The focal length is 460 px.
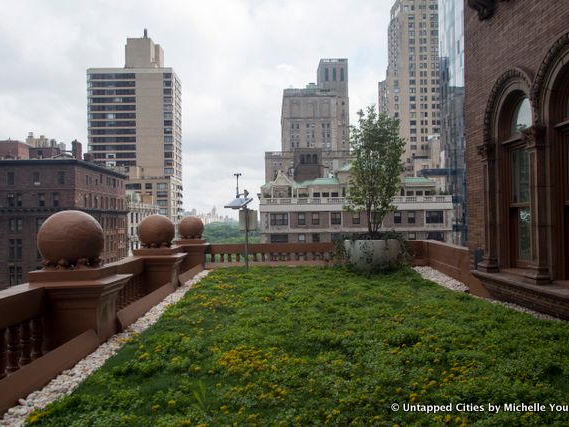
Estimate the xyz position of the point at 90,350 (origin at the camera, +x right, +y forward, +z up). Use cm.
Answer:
(-252, 592, -178)

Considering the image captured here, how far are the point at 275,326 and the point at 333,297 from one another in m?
2.70

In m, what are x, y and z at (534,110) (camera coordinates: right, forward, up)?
(4.10, 7.59, 1.69)

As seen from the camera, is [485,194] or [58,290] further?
[485,194]

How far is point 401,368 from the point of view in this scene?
474 centimetres

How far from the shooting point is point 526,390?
3.99 m

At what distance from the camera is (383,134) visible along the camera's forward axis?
1423 cm

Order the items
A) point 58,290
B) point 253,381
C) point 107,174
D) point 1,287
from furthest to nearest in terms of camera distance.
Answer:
point 107,174 > point 1,287 > point 58,290 > point 253,381

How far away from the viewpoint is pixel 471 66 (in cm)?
1009

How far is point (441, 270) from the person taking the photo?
13.6m

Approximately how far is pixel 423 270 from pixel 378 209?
2.32m

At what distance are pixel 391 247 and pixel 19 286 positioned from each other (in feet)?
33.0

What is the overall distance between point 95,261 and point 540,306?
681 centimetres

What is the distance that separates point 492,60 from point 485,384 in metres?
7.17

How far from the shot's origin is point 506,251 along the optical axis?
30.1 feet

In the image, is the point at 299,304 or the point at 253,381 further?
the point at 299,304

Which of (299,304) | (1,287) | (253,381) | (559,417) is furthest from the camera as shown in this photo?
(1,287)

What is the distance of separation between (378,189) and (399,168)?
3.05 feet

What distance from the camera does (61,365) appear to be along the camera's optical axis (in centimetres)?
525

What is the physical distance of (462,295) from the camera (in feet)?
30.6

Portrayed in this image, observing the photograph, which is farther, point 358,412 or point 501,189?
point 501,189

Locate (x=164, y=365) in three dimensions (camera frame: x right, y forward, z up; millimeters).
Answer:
(-1375, 5243, -1742)

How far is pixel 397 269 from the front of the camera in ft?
44.3
